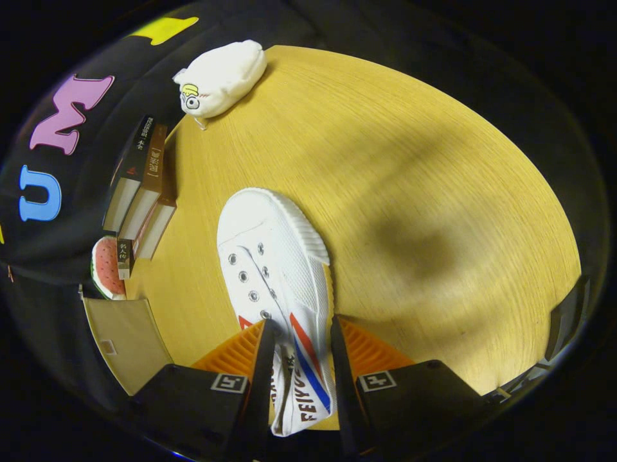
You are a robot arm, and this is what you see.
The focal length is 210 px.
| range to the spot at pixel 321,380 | 4.5 inches. |
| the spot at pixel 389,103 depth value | 6.0 inches. |
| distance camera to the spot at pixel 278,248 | 5.8 inches. |
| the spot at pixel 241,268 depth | 6.4 inches. |
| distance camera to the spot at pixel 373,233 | 5.9 inches. |
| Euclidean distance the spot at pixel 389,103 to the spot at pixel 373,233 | 5.7 inches. |
